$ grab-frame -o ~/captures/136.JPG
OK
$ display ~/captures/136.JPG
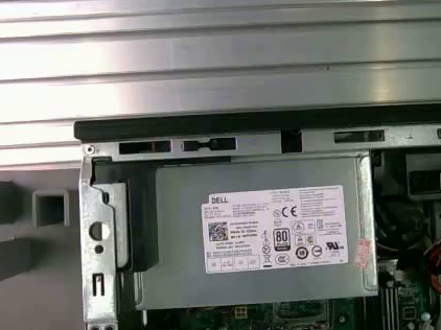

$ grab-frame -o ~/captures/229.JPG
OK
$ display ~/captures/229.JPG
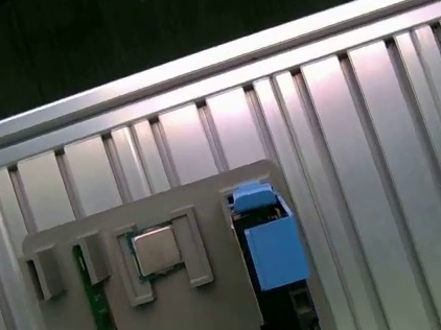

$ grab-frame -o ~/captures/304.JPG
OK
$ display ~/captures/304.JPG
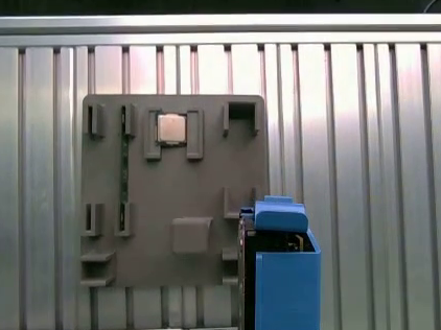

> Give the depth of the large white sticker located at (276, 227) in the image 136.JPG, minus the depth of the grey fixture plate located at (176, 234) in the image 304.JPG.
-10.7 cm.
